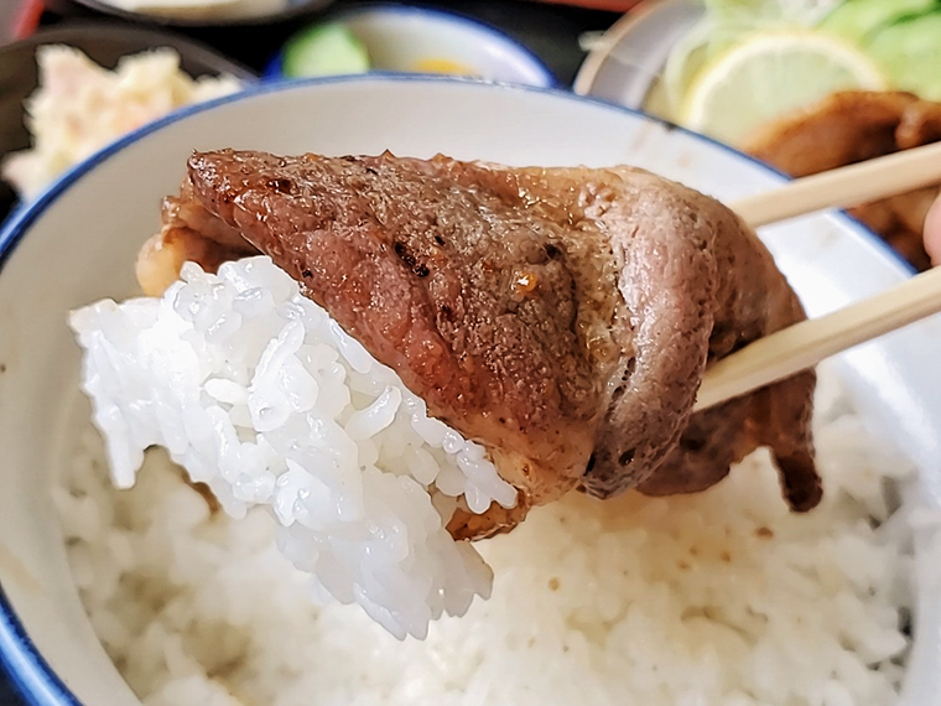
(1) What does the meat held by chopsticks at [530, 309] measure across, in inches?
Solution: Roughly 1.7 in
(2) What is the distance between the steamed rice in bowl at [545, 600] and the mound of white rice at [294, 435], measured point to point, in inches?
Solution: Roughly 2.3 in
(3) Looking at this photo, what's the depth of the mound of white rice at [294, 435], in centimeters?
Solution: Roughly 16.0 cm
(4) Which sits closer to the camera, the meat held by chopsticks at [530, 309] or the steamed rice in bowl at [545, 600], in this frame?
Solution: The meat held by chopsticks
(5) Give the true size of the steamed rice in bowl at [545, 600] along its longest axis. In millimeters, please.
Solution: Roughly 117 mm
